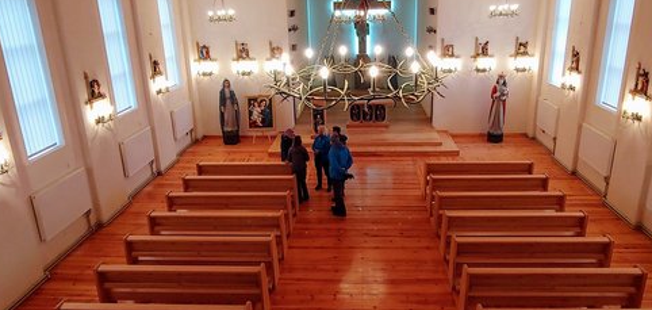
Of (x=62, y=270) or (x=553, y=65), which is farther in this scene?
(x=553, y=65)

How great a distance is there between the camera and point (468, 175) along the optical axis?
26.9 feet

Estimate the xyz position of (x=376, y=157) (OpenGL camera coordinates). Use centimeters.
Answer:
(121, -6, -1119)

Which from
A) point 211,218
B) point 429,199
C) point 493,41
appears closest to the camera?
point 211,218

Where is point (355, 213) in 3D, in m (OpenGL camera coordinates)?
(0.52, -1.01, -8.29)

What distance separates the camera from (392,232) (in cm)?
755

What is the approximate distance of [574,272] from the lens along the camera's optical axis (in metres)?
4.82

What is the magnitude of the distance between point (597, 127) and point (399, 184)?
3.93 meters

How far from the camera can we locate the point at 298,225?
311 inches

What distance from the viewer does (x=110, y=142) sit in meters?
8.49

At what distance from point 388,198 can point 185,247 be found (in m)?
4.08

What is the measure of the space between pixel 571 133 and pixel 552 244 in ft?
17.3

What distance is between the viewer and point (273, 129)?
1286 centimetres

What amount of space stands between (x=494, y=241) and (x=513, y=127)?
26.0 ft

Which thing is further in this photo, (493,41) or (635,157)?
(493,41)

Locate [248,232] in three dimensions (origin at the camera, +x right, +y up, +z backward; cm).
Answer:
(-108, -107, -671)

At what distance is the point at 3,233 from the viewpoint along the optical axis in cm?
605

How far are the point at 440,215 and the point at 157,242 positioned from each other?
398 cm

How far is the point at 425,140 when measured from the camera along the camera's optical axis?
1162 centimetres

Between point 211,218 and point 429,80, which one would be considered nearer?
point 429,80

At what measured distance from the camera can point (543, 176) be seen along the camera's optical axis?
24.6 feet

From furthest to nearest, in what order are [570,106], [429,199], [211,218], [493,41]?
1. [493,41]
2. [570,106]
3. [429,199]
4. [211,218]

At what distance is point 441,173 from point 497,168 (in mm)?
992
